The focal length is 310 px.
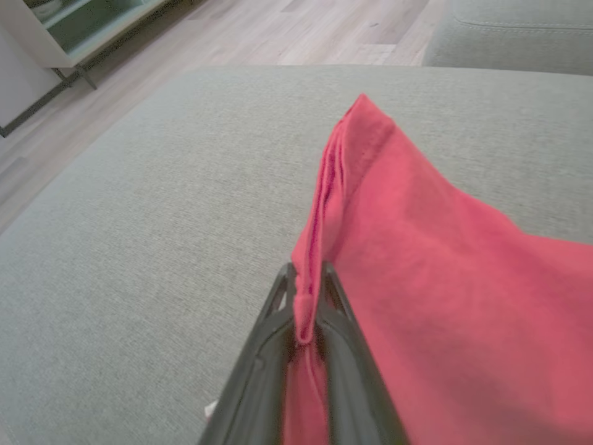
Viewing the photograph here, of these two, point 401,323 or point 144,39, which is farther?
point 144,39

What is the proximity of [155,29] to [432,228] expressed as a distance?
2461 millimetres

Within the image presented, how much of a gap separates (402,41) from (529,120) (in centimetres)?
105.6

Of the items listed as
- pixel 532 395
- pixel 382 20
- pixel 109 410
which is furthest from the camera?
pixel 382 20

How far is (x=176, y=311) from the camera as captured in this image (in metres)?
0.21

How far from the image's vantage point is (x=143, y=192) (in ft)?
0.99

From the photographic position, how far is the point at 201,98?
40.2cm

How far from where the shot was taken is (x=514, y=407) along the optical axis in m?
0.11

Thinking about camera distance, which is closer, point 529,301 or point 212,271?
point 529,301

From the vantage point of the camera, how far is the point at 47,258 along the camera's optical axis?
29.9 centimetres

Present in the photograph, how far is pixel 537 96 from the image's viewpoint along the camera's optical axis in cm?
23.7

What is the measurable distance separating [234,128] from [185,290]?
18.1 centimetres

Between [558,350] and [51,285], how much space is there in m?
0.37

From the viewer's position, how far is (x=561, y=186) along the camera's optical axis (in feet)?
0.57

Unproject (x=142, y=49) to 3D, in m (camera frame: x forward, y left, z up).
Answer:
(1.856, 0.907, 1.015)

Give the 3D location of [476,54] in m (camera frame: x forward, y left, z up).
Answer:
(0.421, -0.246, 0.230)

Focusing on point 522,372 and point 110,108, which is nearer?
point 522,372

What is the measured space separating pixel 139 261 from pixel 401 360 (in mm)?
214

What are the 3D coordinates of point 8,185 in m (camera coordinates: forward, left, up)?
(1.343, 1.280, 0.165)

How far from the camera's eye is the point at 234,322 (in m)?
0.19

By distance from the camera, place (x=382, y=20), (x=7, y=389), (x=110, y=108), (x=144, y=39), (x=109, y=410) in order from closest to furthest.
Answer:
(x=109, y=410), (x=7, y=389), (x=382, y=20), (x=110, y=108), (x=144, y=39)

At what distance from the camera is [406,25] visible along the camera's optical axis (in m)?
1.16

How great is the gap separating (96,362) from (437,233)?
241 millimetres
